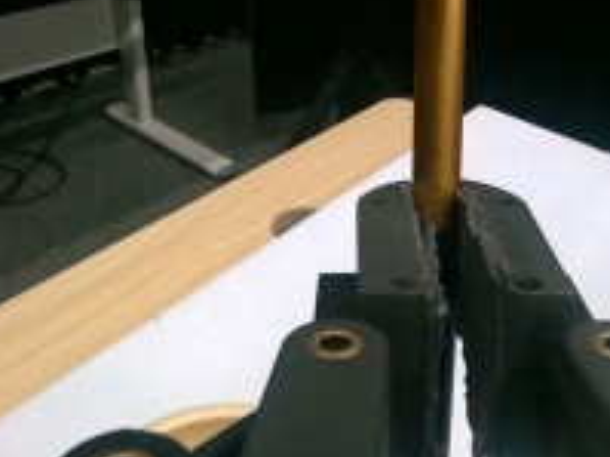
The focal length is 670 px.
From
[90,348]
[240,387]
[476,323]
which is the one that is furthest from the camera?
[90,348]

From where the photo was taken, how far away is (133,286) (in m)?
0.468

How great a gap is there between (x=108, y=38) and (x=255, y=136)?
0.485m

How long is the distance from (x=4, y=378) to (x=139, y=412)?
97 mm

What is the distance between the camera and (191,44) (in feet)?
8.305

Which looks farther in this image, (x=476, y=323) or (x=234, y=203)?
(x=234, y=203)

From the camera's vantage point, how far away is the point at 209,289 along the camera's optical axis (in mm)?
435

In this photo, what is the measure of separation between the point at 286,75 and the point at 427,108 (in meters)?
1.666

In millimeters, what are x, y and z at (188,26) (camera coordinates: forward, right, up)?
(2474, -422, 746)

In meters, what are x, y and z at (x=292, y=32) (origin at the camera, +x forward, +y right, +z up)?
(1.649, -0.027, 0.489)

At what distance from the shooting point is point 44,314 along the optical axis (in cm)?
44.7

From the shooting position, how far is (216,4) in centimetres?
252.1

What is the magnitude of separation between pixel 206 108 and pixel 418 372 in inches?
83.90

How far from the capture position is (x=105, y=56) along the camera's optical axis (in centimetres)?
229.2

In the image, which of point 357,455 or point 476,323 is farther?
point 476,323

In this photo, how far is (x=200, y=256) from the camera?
49.5 cm

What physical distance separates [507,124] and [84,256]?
1170mm

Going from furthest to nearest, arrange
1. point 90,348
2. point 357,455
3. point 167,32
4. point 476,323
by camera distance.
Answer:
point 167,32 → point 90,348 → point 476,323 → point 357,455

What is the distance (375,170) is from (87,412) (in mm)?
322

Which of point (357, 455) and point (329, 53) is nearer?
point (357, 455)

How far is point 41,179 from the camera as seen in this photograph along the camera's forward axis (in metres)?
1.800

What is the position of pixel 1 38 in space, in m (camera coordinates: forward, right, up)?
(1.658, -0.722, 0.458)

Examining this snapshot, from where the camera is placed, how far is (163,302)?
455 mm
